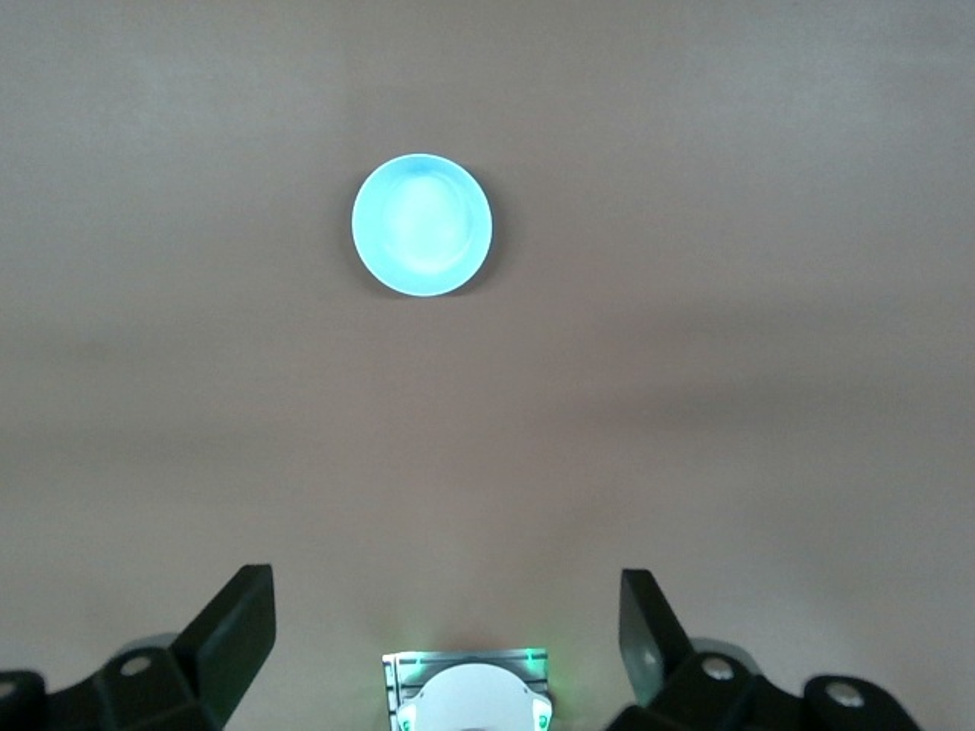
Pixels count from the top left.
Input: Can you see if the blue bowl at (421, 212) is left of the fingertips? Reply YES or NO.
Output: YES.
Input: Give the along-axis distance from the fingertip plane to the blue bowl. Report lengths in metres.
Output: 0.404m.
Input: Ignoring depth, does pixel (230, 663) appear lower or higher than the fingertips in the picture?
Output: Lower.
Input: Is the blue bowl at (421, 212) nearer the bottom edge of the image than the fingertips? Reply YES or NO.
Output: NO.
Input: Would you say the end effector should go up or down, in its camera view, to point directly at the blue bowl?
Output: Up.
